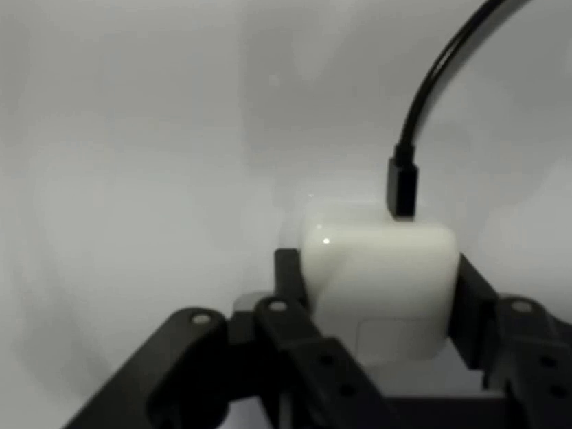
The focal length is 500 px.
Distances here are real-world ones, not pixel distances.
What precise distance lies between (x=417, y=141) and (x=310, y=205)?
0.133ft

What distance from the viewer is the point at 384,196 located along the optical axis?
17.0cm

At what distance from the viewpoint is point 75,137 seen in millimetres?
162

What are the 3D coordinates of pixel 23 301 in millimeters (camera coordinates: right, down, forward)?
(-94, 31, 179)

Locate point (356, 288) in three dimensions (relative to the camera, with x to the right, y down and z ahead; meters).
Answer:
(0.021, 0.022, 0.146)

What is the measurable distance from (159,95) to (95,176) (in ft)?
0.11

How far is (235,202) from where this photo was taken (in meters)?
0.17

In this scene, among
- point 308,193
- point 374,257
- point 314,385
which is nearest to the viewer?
point 314,385

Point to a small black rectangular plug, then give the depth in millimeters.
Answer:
(404, 185), 150 millimeters

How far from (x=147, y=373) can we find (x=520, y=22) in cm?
14.4

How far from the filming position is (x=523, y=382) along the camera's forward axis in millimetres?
91

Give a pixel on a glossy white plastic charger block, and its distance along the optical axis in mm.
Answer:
(382,270), 144 mm

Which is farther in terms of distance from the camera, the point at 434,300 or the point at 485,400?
the point at 434,300

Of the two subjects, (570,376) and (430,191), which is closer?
(570,376)

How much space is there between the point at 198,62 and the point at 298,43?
0.102 feet

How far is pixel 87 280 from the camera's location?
177mm

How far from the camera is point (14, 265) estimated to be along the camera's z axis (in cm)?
17.5

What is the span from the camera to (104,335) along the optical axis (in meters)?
0.18

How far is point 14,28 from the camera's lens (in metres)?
0.15
